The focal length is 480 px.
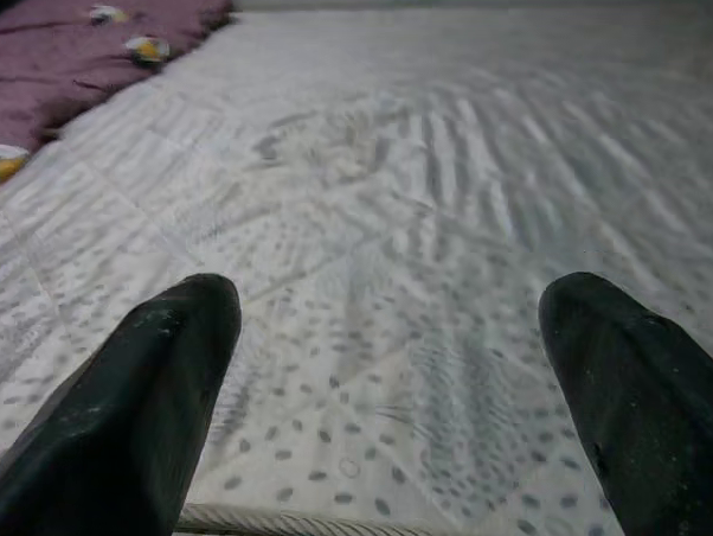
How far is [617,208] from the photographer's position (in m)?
0.422

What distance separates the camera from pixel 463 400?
0.867 ft

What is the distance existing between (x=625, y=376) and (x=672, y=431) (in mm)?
11

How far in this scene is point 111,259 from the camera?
39.3cm

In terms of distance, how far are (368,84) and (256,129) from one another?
0.715 feet

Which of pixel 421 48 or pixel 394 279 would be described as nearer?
pixel 394 279

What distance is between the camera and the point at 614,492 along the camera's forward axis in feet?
0.249

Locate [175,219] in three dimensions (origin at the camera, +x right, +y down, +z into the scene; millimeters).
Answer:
(-163, -43, 437)

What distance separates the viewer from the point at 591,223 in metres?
0.403

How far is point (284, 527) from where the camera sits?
0.218m

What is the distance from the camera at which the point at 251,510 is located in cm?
22.3

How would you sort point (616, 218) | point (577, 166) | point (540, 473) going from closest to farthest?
point (540, 473) < point (616, 218) < point (577, 166)

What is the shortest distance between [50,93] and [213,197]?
0.378 meters

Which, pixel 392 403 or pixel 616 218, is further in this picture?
pixel 616 218

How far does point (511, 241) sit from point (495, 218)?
0.114 ft

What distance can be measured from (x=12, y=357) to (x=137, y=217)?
17.2 cm

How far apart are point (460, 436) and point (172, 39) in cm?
95.1

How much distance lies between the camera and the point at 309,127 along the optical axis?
0.605 m

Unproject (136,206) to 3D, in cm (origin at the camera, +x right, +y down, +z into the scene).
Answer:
(-21.0, -5.8, 46.2)

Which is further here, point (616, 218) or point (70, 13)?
point (70, 13)

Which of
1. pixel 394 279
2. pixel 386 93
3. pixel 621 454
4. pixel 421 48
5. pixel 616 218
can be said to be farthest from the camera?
pixel 421 48

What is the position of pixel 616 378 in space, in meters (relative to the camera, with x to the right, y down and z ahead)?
(0.040, 0.017, 0.074)

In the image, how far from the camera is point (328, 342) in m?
0.304
